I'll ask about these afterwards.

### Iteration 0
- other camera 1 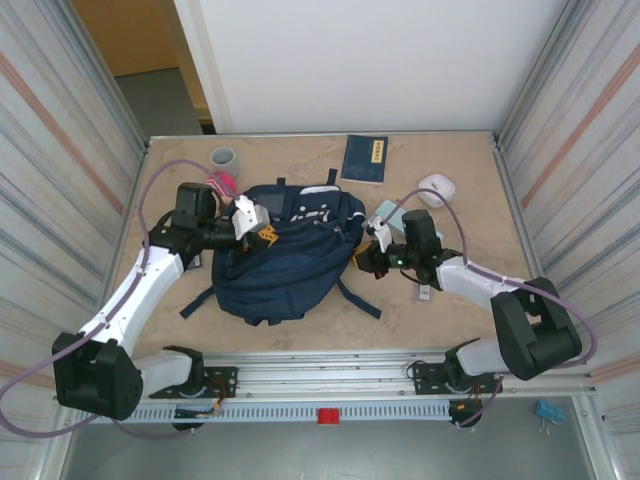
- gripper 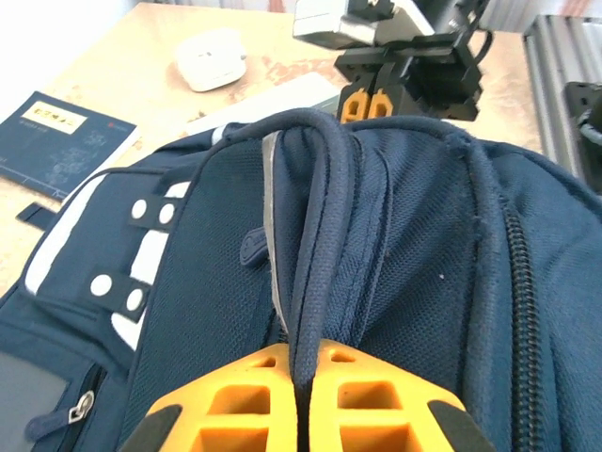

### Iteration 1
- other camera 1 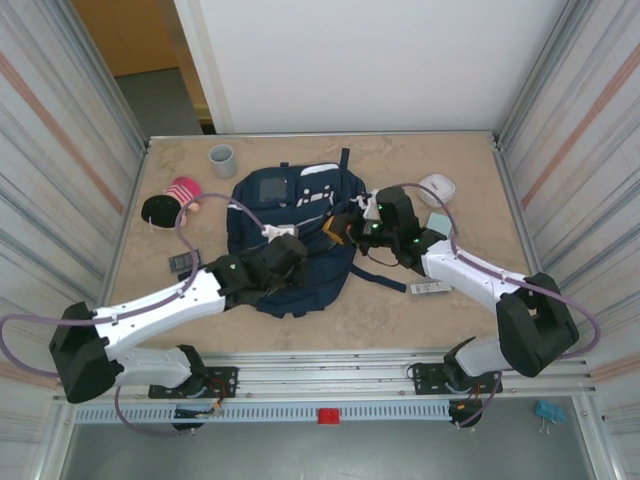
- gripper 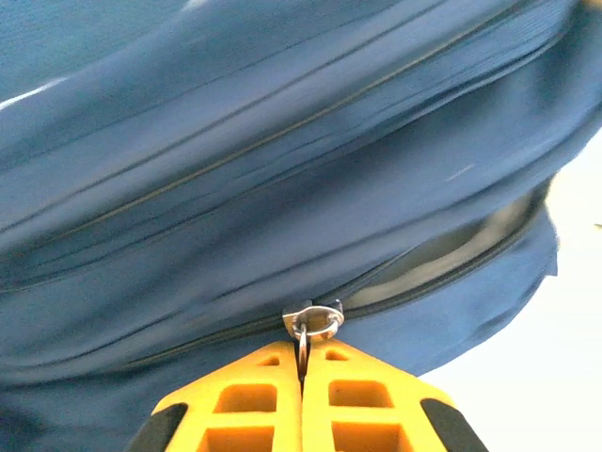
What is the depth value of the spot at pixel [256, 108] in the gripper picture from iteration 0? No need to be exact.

51 centimeters

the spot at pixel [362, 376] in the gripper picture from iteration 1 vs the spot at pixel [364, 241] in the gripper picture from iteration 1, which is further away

the spot at pixel [364, 241] in the gripper picture from iteration 1

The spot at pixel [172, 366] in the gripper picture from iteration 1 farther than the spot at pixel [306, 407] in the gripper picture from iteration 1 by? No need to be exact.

5 centimeters

